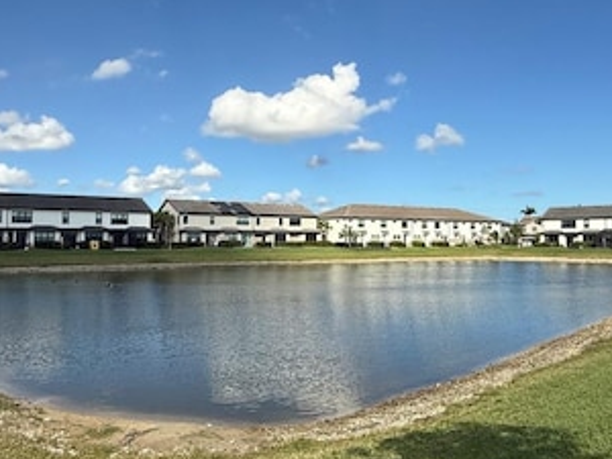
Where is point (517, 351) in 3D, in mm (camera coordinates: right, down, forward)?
(6780, 4002, 21258)

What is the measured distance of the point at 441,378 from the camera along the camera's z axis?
1726 centimetres

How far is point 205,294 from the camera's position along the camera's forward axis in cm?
3938

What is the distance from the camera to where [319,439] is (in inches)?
396

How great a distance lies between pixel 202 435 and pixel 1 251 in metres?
67.0

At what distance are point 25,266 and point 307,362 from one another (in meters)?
48.5

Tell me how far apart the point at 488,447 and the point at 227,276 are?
4899cm

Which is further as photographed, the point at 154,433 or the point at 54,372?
the point at 54,372

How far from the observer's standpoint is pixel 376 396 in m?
15.3

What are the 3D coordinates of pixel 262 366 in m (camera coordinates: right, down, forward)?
(-1.37, 4.04, 18.60)

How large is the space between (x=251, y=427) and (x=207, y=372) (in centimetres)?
572

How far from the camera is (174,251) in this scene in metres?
77.9

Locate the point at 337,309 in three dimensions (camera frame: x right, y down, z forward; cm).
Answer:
(148, 410, 3263)

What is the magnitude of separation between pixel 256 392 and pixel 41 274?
46345 mm

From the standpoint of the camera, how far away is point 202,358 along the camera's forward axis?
64.8 feet

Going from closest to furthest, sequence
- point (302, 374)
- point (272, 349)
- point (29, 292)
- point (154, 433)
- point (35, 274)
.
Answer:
1. point (154, 433)
2. point (302, 374)
3. point (272, 349)
4. point (29, 292)
5. point (35, 274)

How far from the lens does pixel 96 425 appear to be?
11.9 m

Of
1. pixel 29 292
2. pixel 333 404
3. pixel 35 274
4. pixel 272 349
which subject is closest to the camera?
pixel 333 404

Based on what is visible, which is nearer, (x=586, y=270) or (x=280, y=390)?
(x=280, y=390)

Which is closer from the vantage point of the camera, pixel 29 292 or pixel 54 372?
pixel 54 372

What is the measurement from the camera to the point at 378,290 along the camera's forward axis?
1690 inches

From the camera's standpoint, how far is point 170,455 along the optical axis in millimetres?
9101

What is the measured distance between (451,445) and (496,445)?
0.55 meters
